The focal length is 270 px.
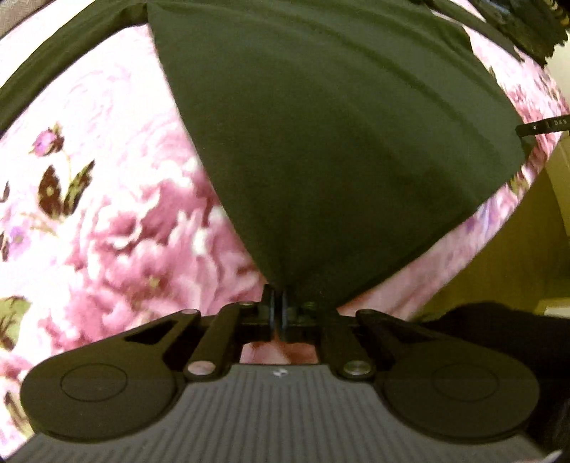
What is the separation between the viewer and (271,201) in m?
0.184

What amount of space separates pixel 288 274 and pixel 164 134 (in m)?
0.151

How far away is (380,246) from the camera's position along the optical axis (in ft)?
0.616

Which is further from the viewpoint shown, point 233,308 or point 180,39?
point 180,39

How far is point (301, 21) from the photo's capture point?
23.2 cm

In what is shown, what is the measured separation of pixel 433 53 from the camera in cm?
25.2

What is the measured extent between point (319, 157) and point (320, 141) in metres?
0.015

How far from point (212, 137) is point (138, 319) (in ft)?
0.488

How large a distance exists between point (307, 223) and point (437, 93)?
224 mm

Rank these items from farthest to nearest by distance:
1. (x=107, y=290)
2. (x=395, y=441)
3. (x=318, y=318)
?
(x=107, y=290)
(x=318, y=318)
(x=395, y=441)

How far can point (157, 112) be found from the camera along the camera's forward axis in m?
0.201

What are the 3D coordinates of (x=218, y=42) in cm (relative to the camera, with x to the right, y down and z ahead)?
(-6.3, -19.3, 21.3)

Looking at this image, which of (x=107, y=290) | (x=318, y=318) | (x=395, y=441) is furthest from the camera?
(x=107, y=290)

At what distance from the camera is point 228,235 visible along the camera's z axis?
186 mm

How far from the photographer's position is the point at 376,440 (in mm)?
38

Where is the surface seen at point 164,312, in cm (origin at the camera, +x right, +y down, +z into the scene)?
(-8.3, 5.5, 17.2)

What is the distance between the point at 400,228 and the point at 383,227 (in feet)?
0.053

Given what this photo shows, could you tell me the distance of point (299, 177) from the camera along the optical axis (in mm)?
190

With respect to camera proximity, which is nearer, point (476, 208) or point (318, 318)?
point (318, 318)

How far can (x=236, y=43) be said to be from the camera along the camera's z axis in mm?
215

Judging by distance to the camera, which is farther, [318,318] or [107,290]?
[107,290]

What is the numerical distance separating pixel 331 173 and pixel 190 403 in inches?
6.95

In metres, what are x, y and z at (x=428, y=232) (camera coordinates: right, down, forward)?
(0.120, -0.002, 0.196)
